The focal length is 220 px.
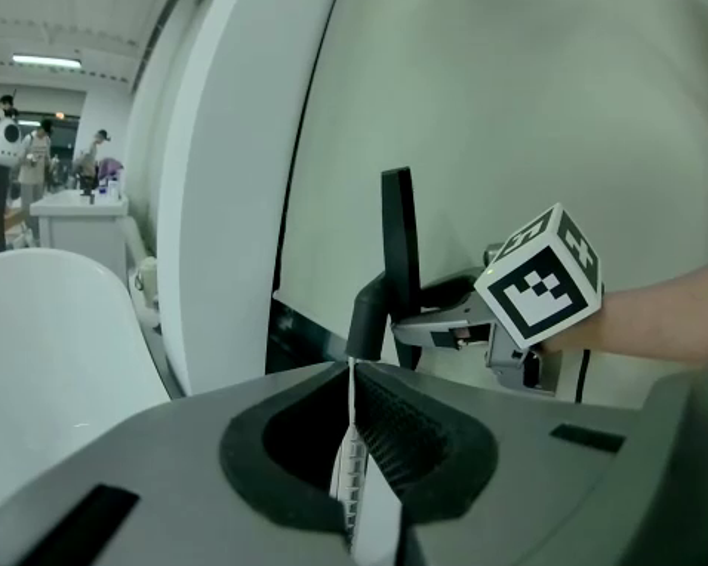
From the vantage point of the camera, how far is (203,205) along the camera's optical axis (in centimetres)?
30.2

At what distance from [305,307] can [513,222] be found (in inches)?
14.73

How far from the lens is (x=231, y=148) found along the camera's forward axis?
0.978 feet

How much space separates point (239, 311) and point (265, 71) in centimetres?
46.4

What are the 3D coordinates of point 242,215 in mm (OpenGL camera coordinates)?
(-202, 118, -363)

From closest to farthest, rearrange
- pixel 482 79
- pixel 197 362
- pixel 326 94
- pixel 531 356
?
1. pixel 531 356
2. pixel 482 79
3. pixel 326 94
4. pixel 197 362

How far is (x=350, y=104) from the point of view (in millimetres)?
314

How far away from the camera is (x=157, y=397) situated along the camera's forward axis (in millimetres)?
350

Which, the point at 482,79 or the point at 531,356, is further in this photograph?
the point at 482,79

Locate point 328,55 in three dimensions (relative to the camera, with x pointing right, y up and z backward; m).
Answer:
(-0.050, 0.456, -0.315)

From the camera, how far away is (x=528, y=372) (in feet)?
0.570

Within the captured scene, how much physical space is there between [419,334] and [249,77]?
18.03 inches

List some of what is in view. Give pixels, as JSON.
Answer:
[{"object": "wall", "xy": [539, 70]}]

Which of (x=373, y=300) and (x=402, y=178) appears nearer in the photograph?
(x=402, y=178)

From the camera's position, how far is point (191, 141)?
0.807 feet

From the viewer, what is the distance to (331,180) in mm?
359

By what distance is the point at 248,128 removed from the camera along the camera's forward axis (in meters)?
0.302

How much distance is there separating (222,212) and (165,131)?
54.69 inches
